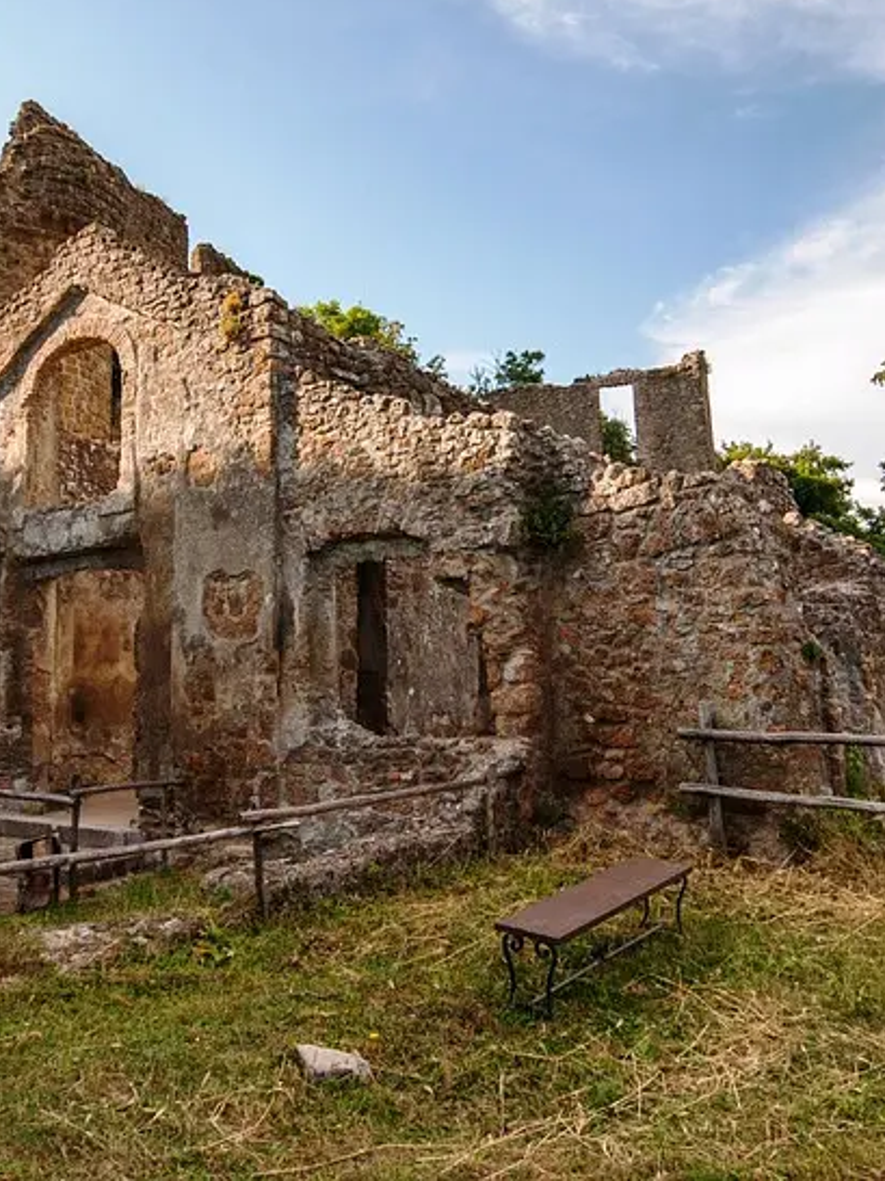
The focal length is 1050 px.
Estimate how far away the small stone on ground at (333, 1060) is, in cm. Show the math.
Edge pixels: (297, 1063), (370, 1064)
Actual span: about 30.8 cm
Span in the image = sqrt((370 - 297)^2 + (1064 - 1063)^2) = 73 px
Depth = focal length * actual span / span in the image = 1050 * 30.8 / 73 = 443.0 cm
